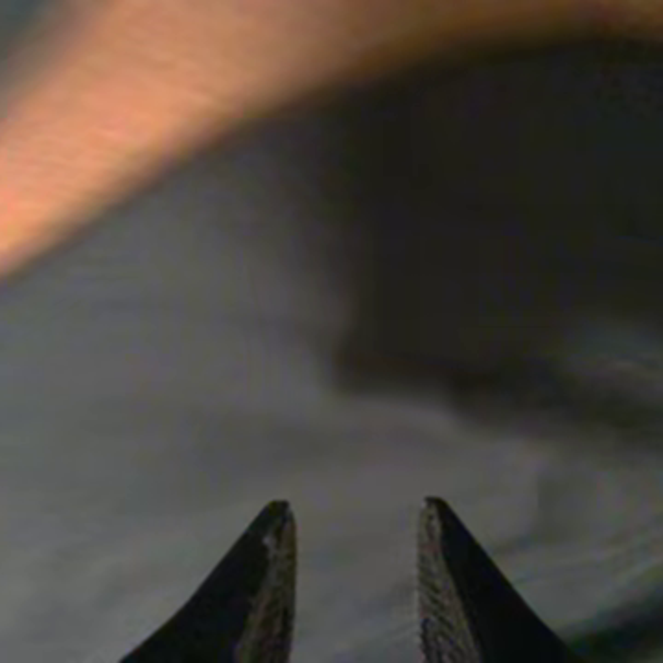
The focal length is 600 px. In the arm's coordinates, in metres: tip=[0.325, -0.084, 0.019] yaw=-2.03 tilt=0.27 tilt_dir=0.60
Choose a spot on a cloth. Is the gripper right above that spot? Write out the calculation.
Cloth: at (32, 463)
Spot straight below the gripper: (392, 451)
Gap right in the picture ≈ -0.094 m
Gap up in the picture ≈ -0.017 m
Picture right, in the arm's axes = (cos(yaw), sin(yaw)) = (cos(-2.03), sin(-2.03)) = (-0.443, -0.896)
Picture up, in the arm's axes = (-sin(yaw), cos(yaw)) = (0.896, -0.443)
Move = gap right × picture right + gap up × picture up = -0.094 × (-0.443, -0.896) + (-0.017) × (0.896, -0.443) = (0.026, 0.092) m
Target = tip + move = (0.325, -0.084) + (0.026, 0.092) = (0.351, 0.008) m
Length of the move = √(0.026² + 0.092²) = 0.096 m
Lined up (within 0.02 m)? 0.096 ≥ 0.02, so no
